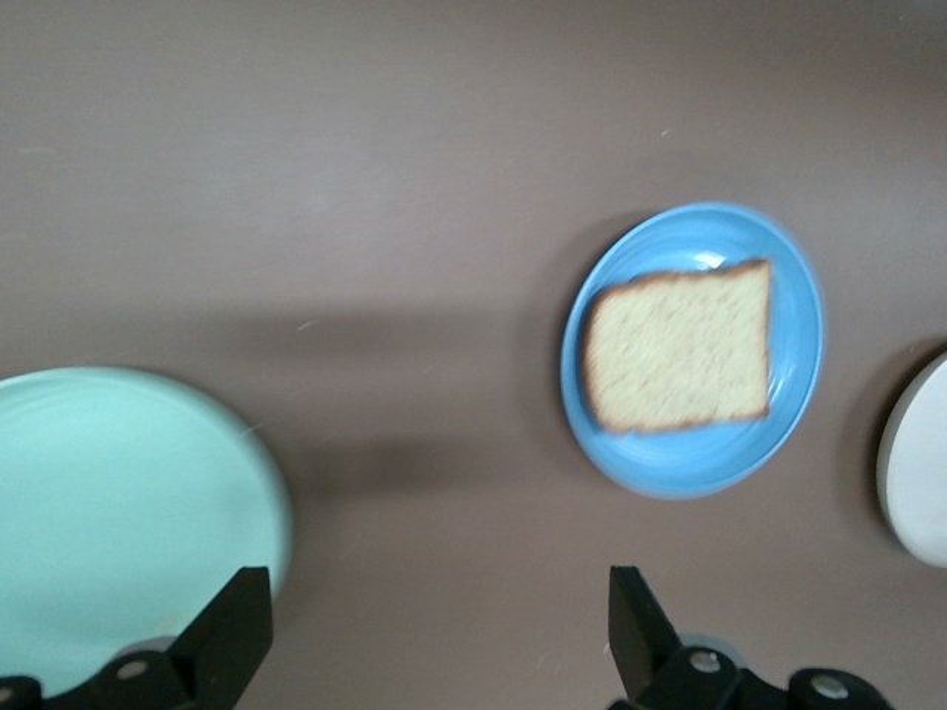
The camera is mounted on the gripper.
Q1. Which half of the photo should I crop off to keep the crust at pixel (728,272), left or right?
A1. Left.

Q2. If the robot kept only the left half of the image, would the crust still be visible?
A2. No.

